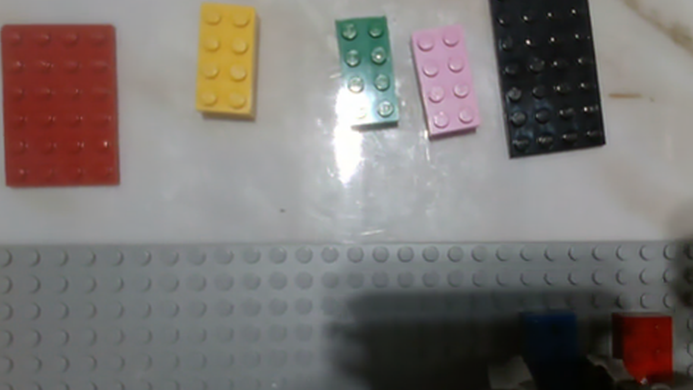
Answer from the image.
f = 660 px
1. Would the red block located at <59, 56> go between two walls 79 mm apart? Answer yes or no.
yes
